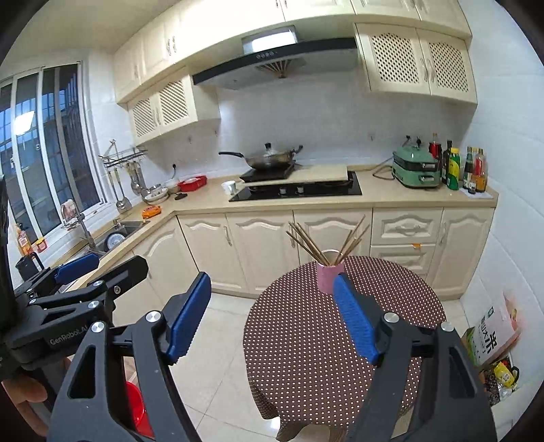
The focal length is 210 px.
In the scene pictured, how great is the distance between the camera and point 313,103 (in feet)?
4.044

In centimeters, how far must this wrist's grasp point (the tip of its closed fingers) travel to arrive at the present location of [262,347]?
41.7

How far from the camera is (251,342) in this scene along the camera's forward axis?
0.462 meters

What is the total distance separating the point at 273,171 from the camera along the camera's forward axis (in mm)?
1169

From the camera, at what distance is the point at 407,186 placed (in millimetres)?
961

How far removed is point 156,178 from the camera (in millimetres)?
1717

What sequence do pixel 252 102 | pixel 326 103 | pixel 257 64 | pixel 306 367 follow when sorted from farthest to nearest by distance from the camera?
1. pixel 252 102
2. pixel 326 103
3. pixel 257 64
4. pixel 306 367

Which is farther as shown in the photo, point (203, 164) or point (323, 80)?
point (203, 164)

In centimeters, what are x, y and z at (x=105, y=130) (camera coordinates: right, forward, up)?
(-128.6, 113.4, 70.7)

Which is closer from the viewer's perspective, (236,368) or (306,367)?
(306,367)

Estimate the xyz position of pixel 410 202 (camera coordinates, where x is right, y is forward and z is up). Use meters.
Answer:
(0.649, 0.820, 0.090)

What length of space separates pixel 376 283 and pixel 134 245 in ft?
3.698

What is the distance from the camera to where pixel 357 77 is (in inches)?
41.17

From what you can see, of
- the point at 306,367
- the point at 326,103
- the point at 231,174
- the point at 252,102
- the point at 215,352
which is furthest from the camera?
the point at 231,174

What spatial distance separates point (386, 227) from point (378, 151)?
0.625 m

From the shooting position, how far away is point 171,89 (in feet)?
3.714

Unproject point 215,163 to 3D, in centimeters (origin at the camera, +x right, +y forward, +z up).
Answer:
(-46.7, 165.9, 48.1)

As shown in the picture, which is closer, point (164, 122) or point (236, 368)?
point (236, 368)

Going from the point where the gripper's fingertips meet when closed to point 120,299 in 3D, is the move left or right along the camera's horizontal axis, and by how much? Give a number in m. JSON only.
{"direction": "left", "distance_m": 0.784}

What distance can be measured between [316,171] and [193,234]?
0.870m

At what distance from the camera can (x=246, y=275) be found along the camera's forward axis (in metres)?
1.360

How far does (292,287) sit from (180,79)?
4.678 ft

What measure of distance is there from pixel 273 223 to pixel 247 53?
3.174ft

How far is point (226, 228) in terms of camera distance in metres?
1.214

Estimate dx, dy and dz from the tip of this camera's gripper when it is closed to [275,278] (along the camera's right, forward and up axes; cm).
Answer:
(2.8, 116.5, -32.4)

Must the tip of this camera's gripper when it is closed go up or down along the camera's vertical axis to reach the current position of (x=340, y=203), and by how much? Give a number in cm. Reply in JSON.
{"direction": "up", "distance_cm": 12.0}

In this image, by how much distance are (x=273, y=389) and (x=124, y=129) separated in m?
1.925
